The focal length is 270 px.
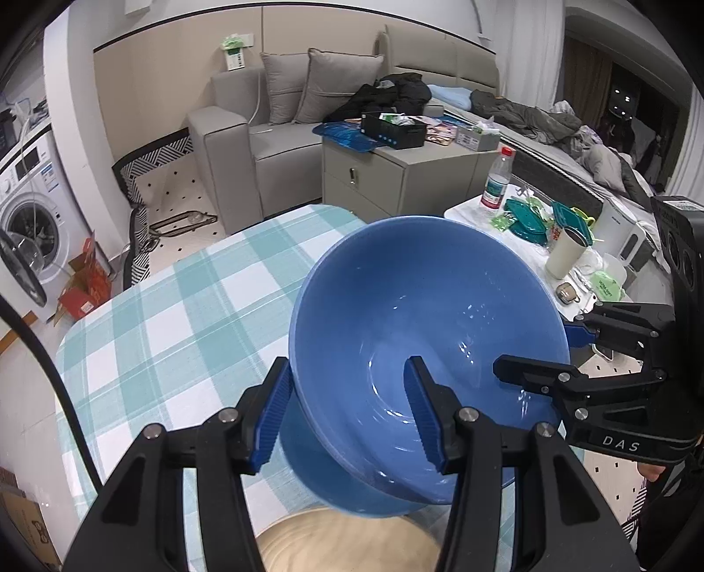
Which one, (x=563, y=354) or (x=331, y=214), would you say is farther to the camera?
(x=331, y=214)

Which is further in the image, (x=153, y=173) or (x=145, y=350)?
(x=153, y=173)

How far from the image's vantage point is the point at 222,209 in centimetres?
101.7

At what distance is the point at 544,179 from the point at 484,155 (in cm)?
70.4

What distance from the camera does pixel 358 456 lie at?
4.23 inches

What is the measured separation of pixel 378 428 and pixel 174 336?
33.2 cm

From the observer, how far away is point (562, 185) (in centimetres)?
103.3

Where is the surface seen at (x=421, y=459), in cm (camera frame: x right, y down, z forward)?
(4.0, 9.4, 12.8)

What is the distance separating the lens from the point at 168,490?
0.048 m

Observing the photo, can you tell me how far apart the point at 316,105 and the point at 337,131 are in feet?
2.010

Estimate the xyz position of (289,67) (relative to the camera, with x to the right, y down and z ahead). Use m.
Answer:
(-0.326, -1.203, 1.042)

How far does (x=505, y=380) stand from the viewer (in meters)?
0.142

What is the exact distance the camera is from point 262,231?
487mm

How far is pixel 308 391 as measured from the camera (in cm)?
11.6

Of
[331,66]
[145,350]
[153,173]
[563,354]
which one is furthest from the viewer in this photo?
[153,173]

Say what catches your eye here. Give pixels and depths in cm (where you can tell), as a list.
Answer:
- large blue bowl (423, 335): 19.5 cm
- tan plate (348, 541)
- desk (176, 317): 35.4 cm

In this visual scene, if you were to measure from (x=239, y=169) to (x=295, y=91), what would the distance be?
655 millimetres

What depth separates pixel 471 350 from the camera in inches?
7.33
